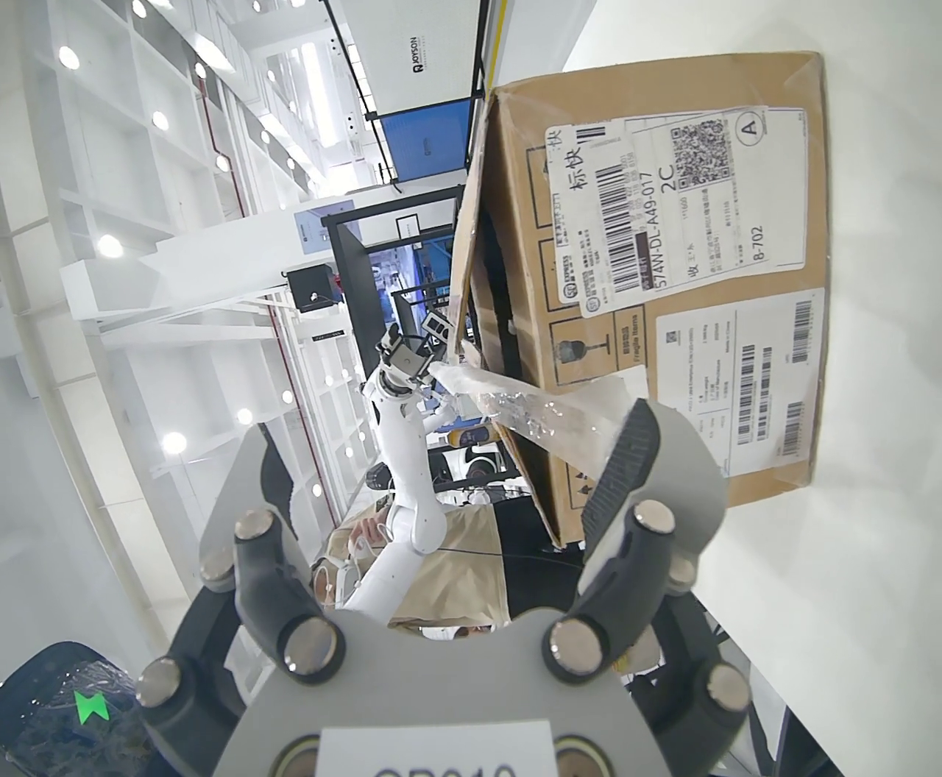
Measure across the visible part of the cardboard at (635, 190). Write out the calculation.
Real size ≈ 13.8 cm
Opposite edges: (632, 64), (641, 362)
Size in the image = √((641 - 632)² + (362 - 64)²) = 298 px
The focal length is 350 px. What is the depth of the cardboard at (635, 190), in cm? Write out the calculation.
Distance from the camera = focal length × real size / size in the image = 350 × 13.8 / 298 = 16.2 cm
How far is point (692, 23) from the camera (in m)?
0.20
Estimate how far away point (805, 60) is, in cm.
14.3
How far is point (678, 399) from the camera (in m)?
0.19
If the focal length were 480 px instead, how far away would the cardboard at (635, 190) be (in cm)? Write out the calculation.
Distance from the camera = focal length × real size / size in the image = 480 × 13.8 / 298 = 22.2 cm
